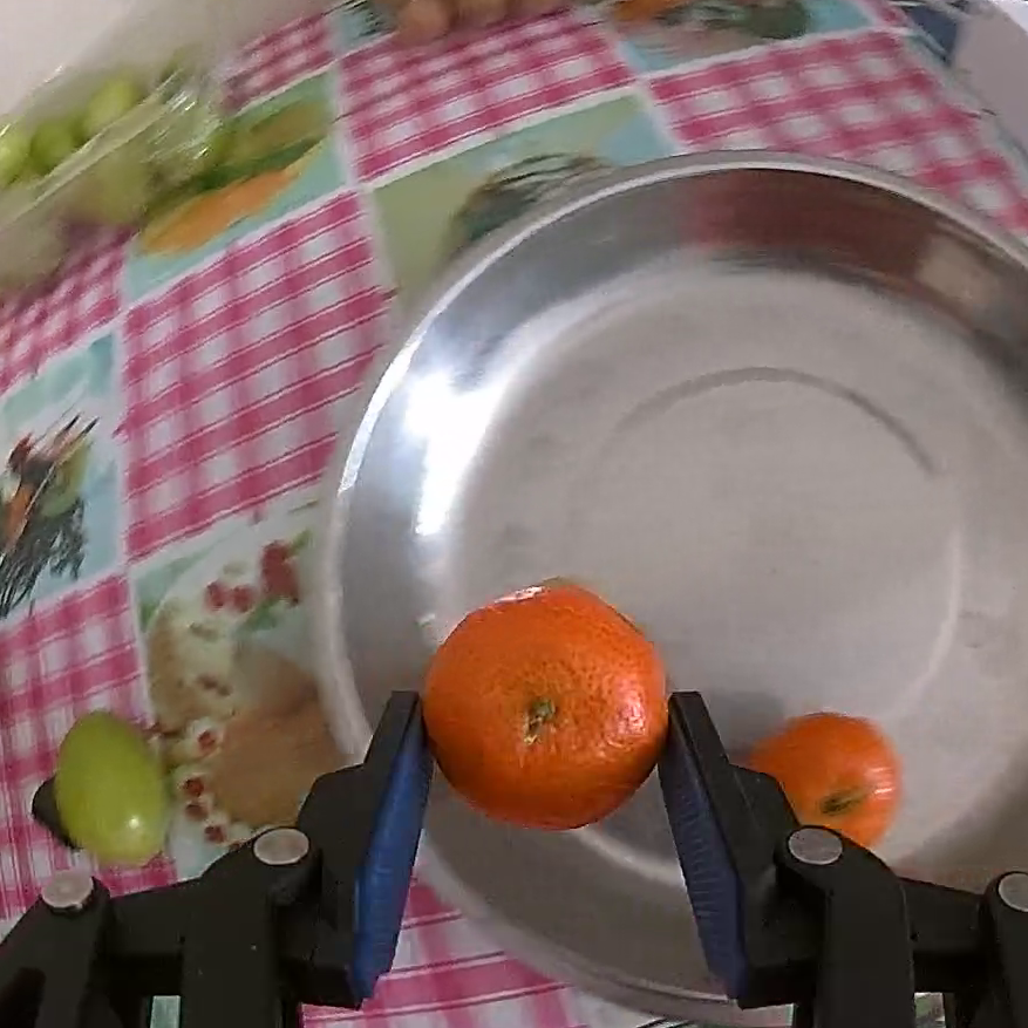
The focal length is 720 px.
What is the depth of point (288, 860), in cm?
7.4
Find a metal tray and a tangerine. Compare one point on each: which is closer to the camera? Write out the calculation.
Metal tray: at (773, 402), depth ~ 20.0 cm
Tangerine: at (544, 693), depth ~ 10.1 cm
Comparison: 10.1 < 20.0
Answer: tangerine
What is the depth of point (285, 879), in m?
0.070
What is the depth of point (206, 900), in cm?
6.5
